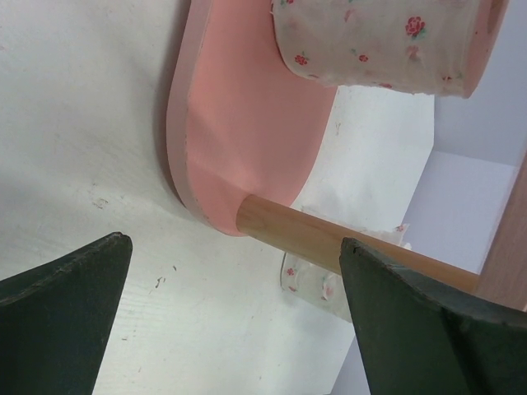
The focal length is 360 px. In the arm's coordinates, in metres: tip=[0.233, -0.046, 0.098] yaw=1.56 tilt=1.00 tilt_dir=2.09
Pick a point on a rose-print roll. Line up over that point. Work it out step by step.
Rose-print roll: at (406, 45)
Spot straight below the gripper: (106, 188)
Error right in the picture ≈ 0.117 m
Error up in the picture ≈ 0.074 m
Picture right, in the arm's axes = (cos(yaw), sin(yaw)) = (cos(1.56), sin(1.56)) = (0.011, 1.000)
Picture up, in the arm's axes = (-sin(yaw), cos(yaw)) = (-1.000, 0.011)
Move = error right × picture right + error up × picture up = 0.117 × (0.011, 1.000) + 0.074 × (-1.000, 0.011) = (-0.073, 0.118) m
Target = tip + move = (0.233, -0.046) + (-0.073, 0.118) = (0.160, 0.072) m
Distance to move = √((-0.073)² + 0.118²) = 0.139 m
Lined up before the move (within 0.02 m)? 0.139 ≥ 0.02, so no
